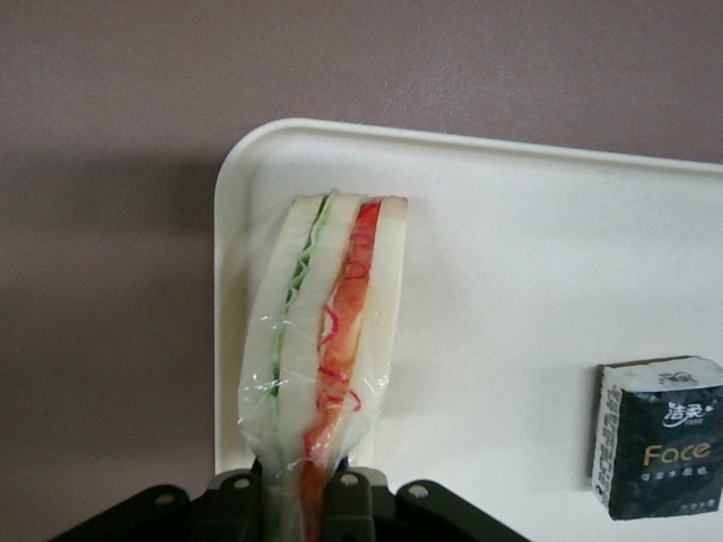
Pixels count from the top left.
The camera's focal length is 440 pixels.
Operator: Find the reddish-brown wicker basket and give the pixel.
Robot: Not in this picture.
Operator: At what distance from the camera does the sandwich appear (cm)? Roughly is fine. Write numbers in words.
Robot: Thirteen centimetres.
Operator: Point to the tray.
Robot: (507, 281)
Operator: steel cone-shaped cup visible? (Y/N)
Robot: N.
